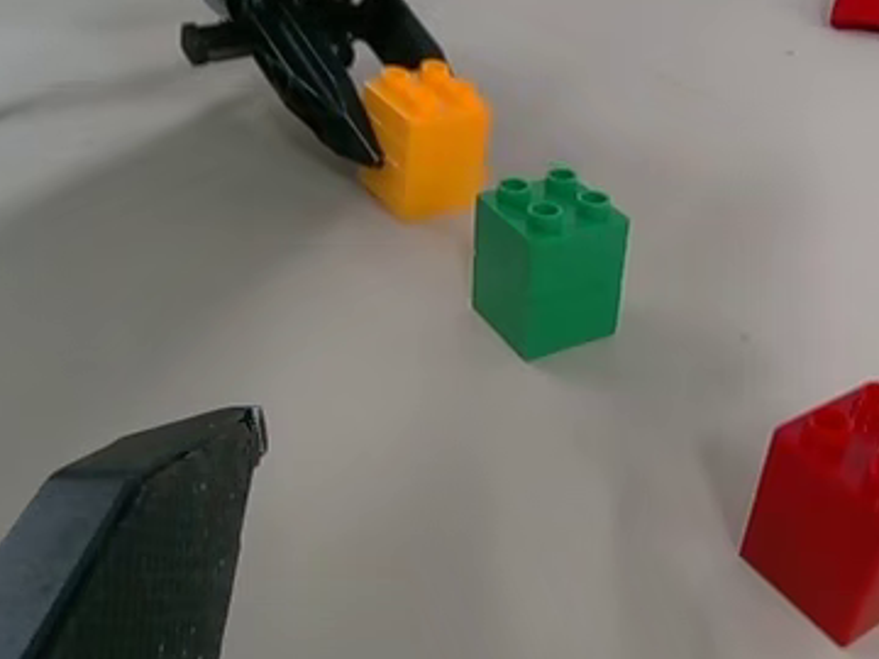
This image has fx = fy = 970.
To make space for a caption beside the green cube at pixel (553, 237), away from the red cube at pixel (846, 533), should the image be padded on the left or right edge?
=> left
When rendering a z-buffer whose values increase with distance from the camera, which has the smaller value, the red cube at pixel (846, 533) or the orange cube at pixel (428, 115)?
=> the red cube
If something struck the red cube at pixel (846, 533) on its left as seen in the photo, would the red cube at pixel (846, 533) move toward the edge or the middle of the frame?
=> the edge
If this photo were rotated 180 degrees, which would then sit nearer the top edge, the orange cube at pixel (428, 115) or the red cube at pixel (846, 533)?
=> the red cube
